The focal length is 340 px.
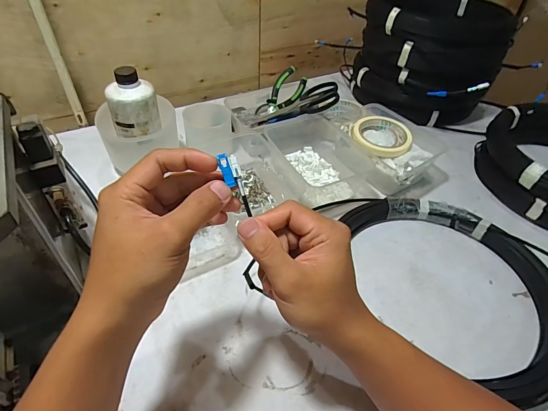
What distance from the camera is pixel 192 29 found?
2.568ft

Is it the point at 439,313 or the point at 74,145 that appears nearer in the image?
the point at 439,313

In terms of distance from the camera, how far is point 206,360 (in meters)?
0.37

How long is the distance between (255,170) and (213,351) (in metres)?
0.31

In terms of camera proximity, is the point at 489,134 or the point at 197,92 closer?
the point at 489,134

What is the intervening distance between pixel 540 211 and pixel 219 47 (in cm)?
73.6

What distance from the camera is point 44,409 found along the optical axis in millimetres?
197

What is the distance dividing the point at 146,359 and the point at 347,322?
238mm

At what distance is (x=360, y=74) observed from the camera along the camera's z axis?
2.451 ft

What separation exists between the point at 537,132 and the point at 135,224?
0.81 metres

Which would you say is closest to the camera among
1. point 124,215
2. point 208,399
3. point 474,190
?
point 124,215

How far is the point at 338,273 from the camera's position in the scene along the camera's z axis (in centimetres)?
25.9

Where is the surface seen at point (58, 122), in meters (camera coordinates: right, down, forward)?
(-0.487, -0.186, 0.763)

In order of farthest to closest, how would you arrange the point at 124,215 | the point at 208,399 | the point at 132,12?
the point at 132,12 > the point at 208,399 > the point at 124,215

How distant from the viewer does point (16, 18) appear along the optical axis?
61.3 cm

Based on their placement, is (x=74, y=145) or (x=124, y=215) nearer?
(x=124, y=215)

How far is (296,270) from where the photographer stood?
0.25 m

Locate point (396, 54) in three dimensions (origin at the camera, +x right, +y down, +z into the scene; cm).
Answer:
(22.8, -28.1, 64.8)

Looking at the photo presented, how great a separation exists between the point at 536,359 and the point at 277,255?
332mm

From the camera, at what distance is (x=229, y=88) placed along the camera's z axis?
92.2 centimetres

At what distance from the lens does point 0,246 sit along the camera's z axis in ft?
0.97

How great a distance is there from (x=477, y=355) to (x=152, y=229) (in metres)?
0.38

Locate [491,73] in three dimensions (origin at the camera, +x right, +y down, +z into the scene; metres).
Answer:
(0.432, -0.262, 0.695)
